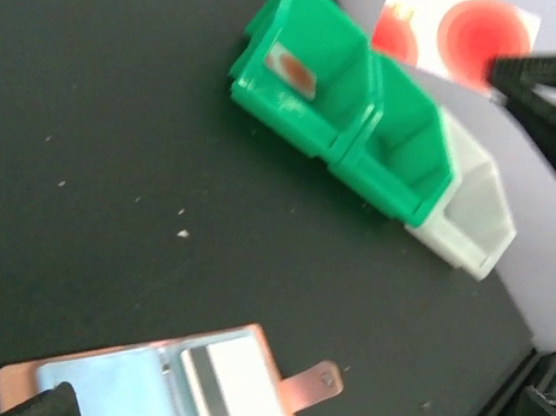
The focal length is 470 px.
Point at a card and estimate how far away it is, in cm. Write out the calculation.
Position in the image: (442, 28)
Endpoints: (385, 4), (514, 56)
Size in pixels = sqrt((514 - 385)^2 + (56 - 4)^2) = 139 px
Real size ≈ 7.5 cm
Distance from the camera = focal length * real size / size in pixels = 470 * 7.5 / 139 = 25.4 cm
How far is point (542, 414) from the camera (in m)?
0.084
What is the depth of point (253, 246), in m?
0.357
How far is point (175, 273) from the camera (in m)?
0.297
